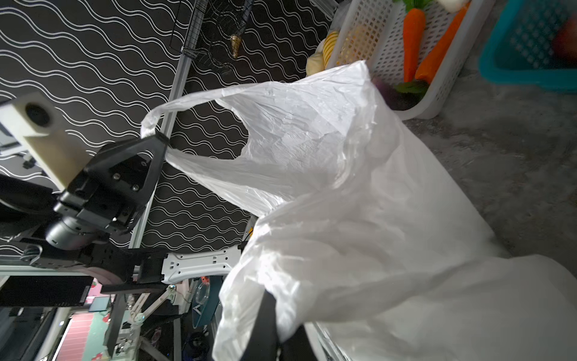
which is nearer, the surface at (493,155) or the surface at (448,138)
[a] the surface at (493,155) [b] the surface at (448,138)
a
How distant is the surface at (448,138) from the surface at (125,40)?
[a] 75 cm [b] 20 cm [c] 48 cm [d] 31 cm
a
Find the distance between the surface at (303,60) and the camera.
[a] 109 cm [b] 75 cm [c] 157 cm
b
